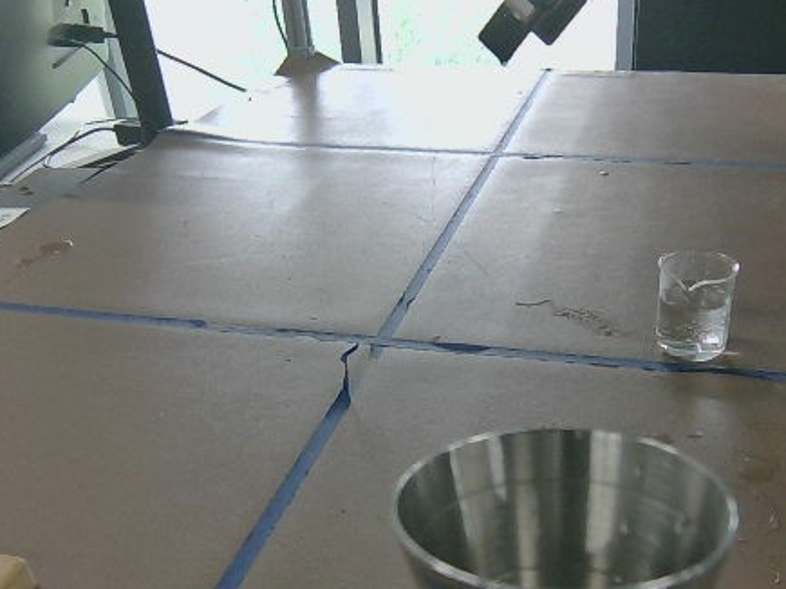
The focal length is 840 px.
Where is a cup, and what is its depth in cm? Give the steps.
Position in the image: (696, 279)
Endpoints: (658, 304), (731, 306)
Size in pixels = √((731 − 658)² + (306 − 304)²) = 73 px
True size ≈ 4.5 cm
Distance = focal length × true size ÷ size in pixels = 840 × 4.5 ÷ 73 = 51.8 cm
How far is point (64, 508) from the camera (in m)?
0.43
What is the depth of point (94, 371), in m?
0.55
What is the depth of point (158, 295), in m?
0.64
